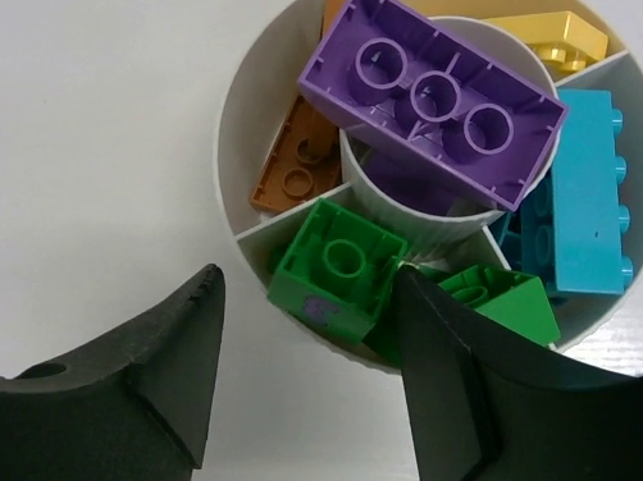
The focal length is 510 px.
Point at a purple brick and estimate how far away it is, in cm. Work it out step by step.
Position in the image: (415, 94)
Edge pixels: (324, 38), (538, 168)
Size in pixels = sqrt((538 - 324)^2 + (168 - 38)^2) = 250 px
Actual size: about 6.4 cm
Depth = focal length * actual size / size in pixels = 510 * 6.4 / 250 = 13.1 cm
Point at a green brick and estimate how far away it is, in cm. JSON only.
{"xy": [332, 276], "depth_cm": 13.8}
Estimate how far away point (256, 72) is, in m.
0.185
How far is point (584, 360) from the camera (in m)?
0.232
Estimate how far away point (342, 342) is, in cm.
15.5
